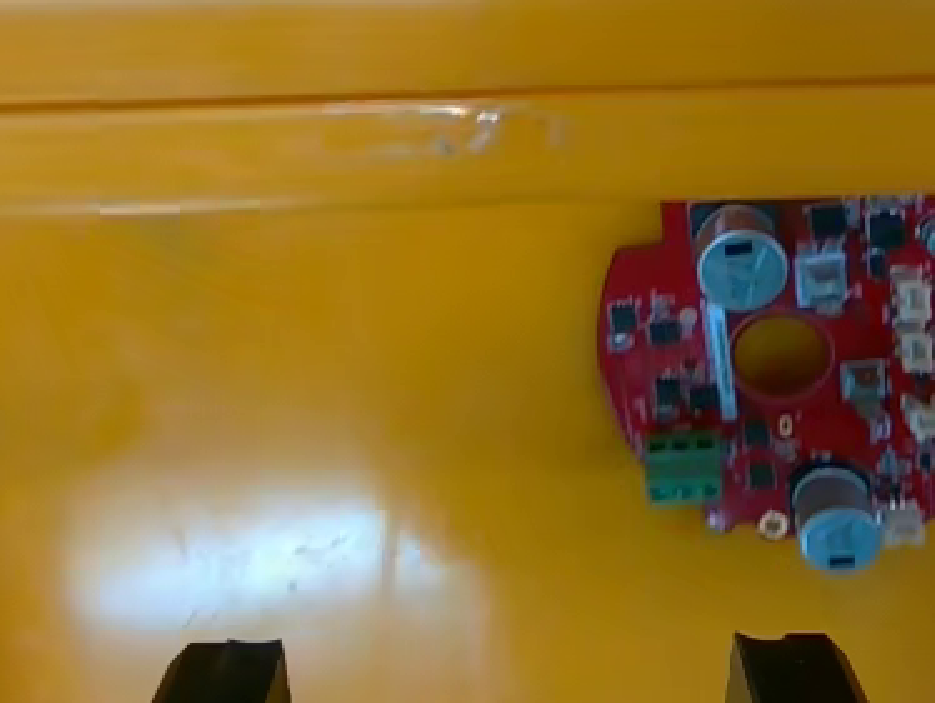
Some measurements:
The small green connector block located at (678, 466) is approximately 0.016 m in width.
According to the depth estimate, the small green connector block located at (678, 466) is 0.204 m from the camera.
